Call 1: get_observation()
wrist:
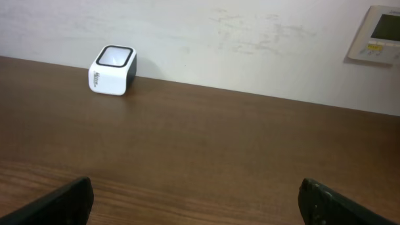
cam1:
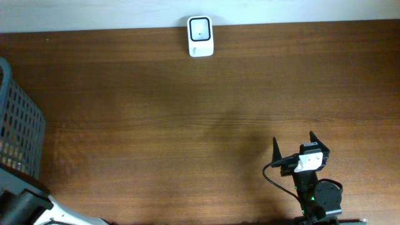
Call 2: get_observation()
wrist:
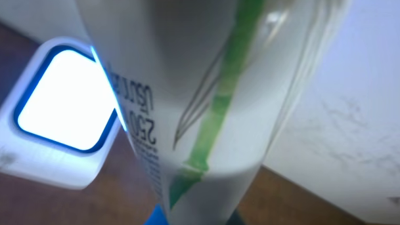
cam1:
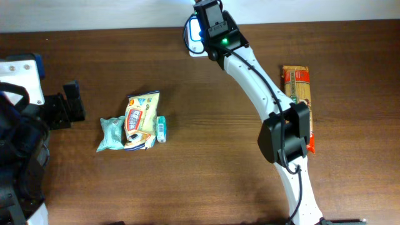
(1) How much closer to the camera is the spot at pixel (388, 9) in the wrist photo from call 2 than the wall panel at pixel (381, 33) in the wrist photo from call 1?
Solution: 36.5 centimeters
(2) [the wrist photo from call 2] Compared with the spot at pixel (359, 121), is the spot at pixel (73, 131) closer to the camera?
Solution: Yes
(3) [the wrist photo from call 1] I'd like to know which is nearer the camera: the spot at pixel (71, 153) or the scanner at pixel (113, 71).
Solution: The spot at pixel (71, 153)
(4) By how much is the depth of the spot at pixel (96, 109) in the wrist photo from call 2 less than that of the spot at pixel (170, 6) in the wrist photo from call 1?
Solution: 33.8 centimeters
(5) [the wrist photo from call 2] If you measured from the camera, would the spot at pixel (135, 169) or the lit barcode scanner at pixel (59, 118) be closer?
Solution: The lit barcode scanner at pixel (59, 118)
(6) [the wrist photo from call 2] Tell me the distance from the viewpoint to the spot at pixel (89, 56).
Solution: About 19.9 centimeters
